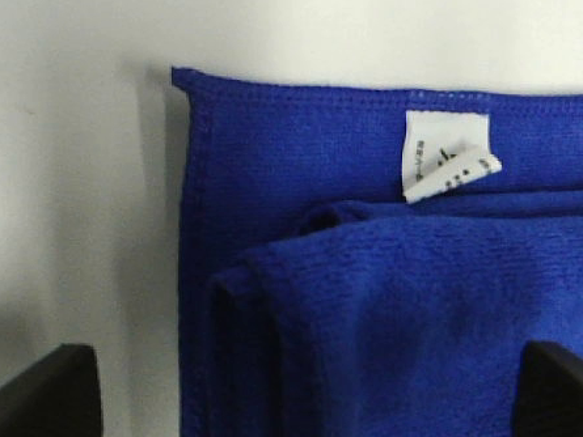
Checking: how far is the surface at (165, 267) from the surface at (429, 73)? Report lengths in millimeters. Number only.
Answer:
84
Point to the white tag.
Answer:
(440, 155)
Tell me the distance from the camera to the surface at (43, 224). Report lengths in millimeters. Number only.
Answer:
140
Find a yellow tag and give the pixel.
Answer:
Not in this picture
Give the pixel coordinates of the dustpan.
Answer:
Not in frame
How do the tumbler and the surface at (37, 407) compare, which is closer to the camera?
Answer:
Not in this picture
